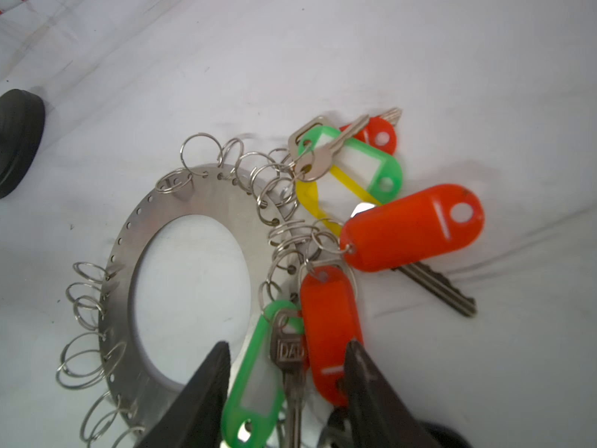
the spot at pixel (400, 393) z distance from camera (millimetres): 98
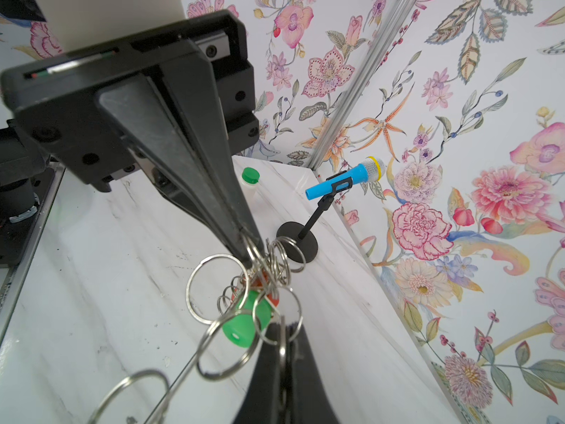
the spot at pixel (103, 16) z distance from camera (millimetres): 92
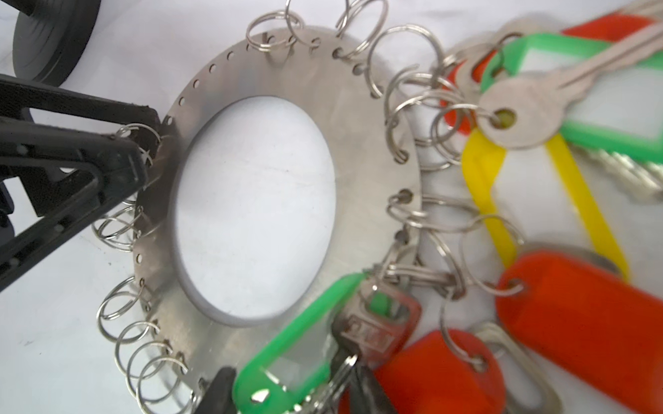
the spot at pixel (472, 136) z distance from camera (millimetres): 96
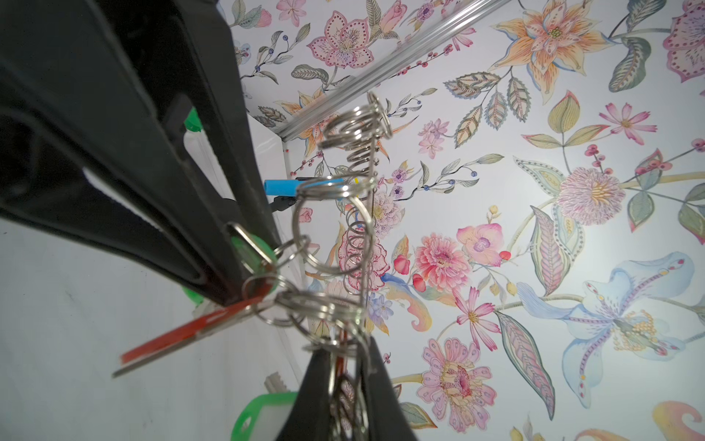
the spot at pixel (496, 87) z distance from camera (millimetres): 572
